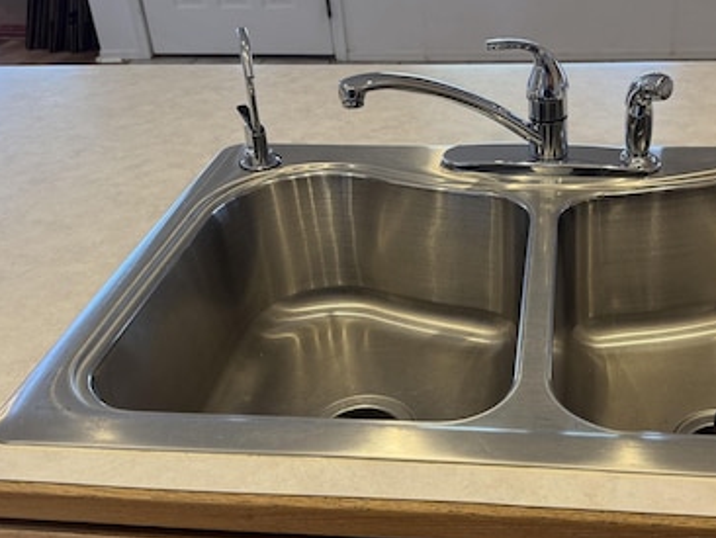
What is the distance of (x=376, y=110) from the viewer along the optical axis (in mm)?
1324

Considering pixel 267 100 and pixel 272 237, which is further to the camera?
pixel 267 100

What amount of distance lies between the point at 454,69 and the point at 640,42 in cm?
275

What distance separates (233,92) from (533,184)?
0.60 metres

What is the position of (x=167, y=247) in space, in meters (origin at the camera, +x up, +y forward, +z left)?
(0.02, 1.00, 0.21)

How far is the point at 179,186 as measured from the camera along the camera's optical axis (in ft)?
3.74

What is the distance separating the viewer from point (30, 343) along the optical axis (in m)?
0.87

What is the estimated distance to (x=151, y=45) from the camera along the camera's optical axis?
14.6ft

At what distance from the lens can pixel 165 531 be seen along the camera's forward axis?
2.38 ft

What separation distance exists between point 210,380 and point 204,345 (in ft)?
0.15

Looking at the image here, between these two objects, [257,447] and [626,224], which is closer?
[257,447]

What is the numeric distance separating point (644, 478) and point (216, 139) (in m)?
0.83

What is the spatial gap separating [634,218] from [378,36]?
3.31m

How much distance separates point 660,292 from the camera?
1.10m

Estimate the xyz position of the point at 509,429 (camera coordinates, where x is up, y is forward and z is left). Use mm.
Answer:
(-126, 686, -119)

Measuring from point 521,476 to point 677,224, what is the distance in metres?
0.55

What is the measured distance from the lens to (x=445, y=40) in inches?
162

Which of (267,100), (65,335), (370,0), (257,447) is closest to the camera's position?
(257,447)

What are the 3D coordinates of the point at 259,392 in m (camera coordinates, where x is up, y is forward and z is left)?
(-0.15, 1.10, 0.12)

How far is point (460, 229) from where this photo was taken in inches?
43.6

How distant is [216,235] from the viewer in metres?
1.09

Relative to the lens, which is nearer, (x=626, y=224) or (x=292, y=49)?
(x=626, y=224)

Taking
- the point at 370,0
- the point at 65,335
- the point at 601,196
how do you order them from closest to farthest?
the point at 65,335 < the point at 601,196 < the point at 370,0
